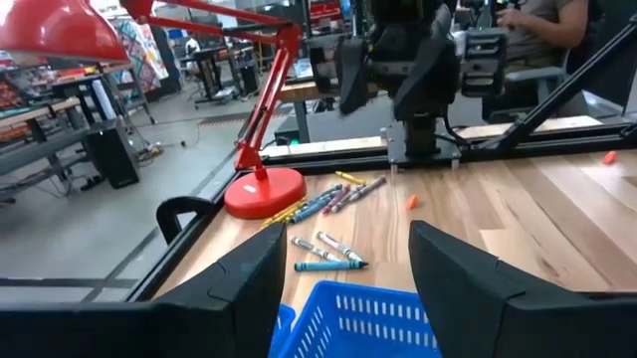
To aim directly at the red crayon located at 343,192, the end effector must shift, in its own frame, down.
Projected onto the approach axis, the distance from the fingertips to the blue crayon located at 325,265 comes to 24 centimetres.
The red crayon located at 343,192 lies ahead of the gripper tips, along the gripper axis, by 42 centimetres.
